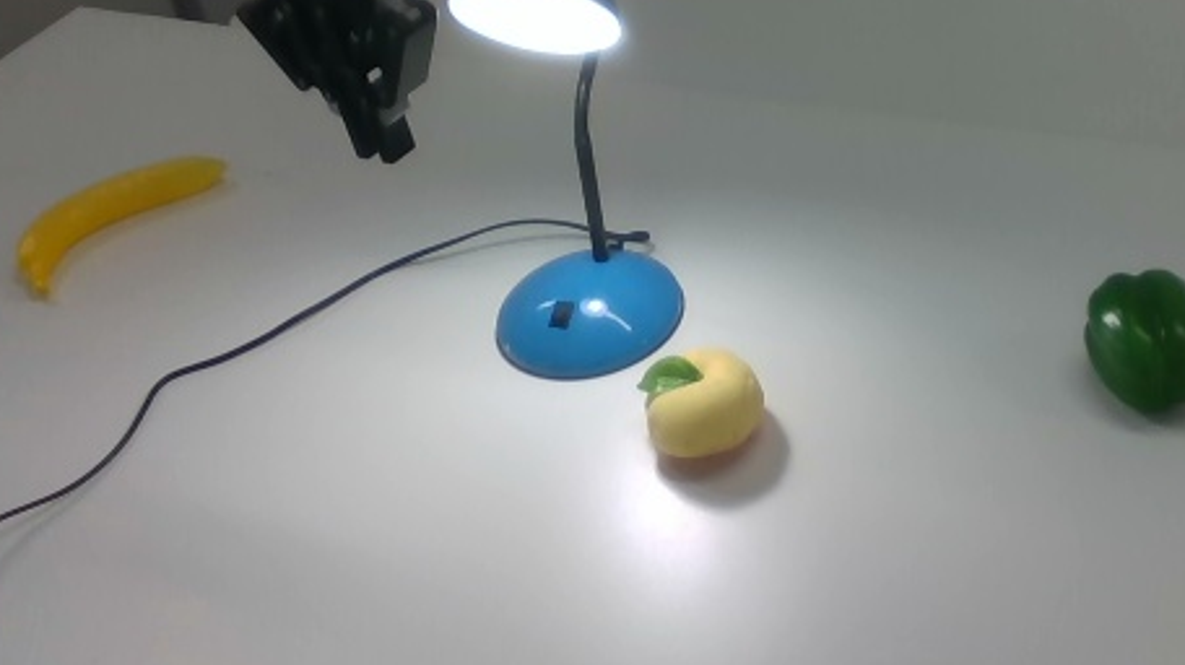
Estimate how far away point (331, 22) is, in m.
0.825
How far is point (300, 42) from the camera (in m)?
0.853
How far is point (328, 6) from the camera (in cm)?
82.4
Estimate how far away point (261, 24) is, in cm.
87.2
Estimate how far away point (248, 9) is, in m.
0.871
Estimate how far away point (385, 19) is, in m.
0.823
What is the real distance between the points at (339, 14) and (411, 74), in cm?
5.1
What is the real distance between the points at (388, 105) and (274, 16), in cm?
8.3
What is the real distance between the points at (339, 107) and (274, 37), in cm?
5.2
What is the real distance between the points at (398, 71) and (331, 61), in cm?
5.9
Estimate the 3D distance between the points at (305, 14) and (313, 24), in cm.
0.7
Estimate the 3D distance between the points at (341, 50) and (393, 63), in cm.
3.2
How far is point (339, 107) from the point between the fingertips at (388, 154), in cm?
3.9
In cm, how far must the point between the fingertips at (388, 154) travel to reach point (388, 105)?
4.4
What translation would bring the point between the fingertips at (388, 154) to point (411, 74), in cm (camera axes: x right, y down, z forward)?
2.2, -4.3, -4.2
